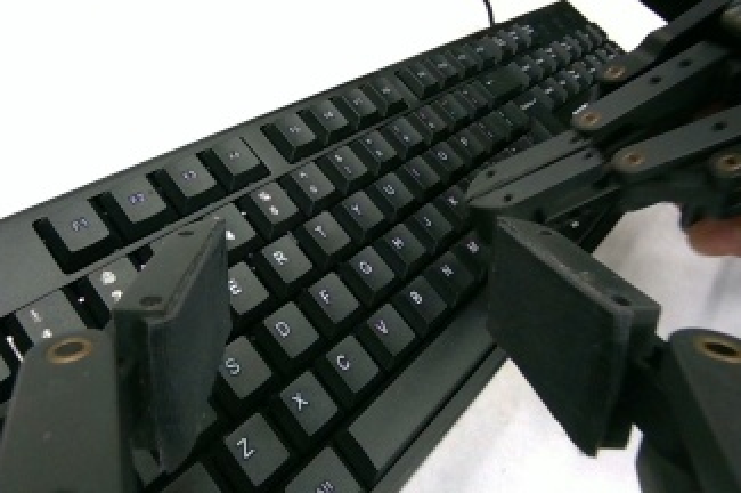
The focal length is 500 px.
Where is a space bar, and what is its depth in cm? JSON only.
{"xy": [377, 437], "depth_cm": 14.2}
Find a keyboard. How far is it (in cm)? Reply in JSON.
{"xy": [361, 359], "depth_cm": 15.3}
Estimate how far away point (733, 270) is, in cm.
28.3
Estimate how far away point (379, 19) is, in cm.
29.9
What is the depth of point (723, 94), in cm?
16.1
